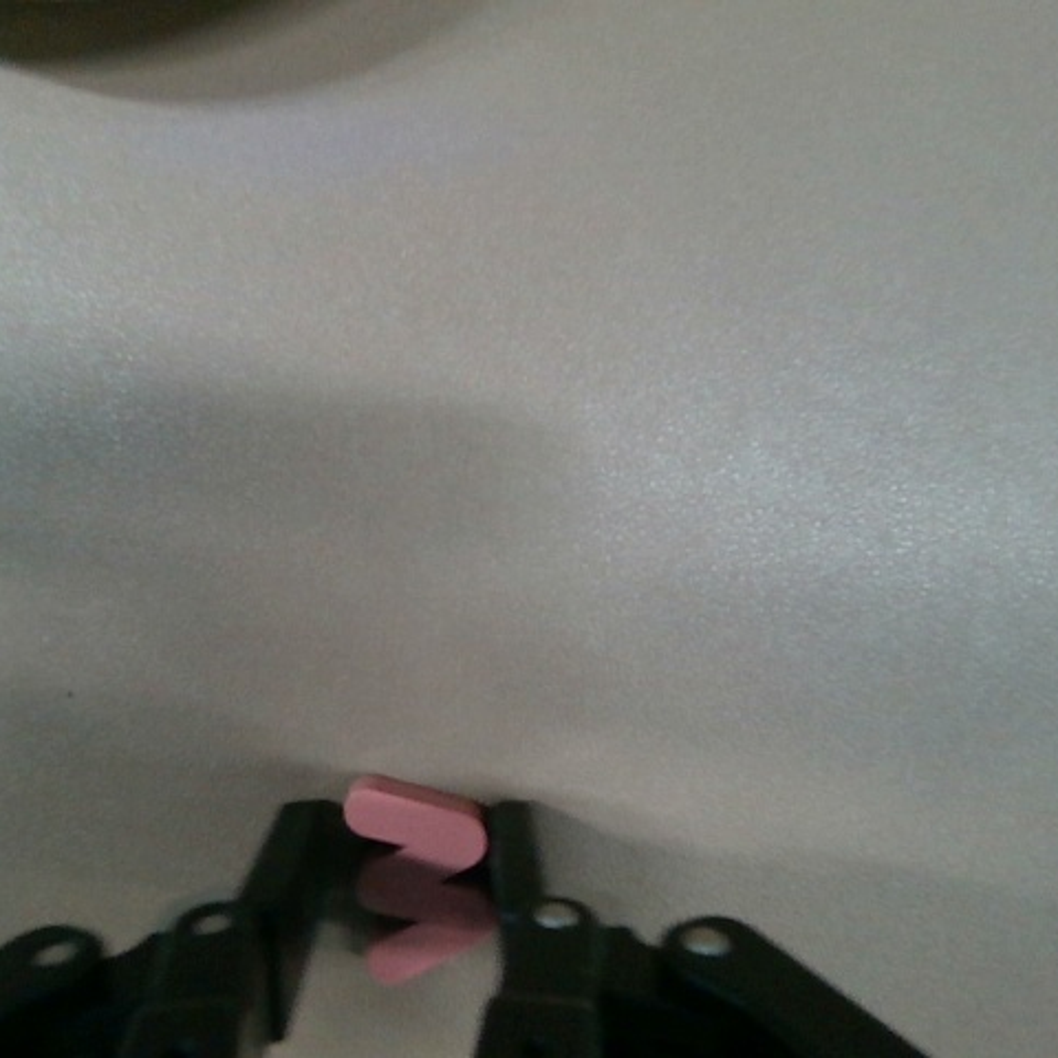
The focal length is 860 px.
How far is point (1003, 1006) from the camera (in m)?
0.16
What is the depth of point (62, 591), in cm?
15.6
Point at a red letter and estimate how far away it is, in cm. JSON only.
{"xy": [415, 823], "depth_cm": 15.0}
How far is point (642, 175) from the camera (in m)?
0.15
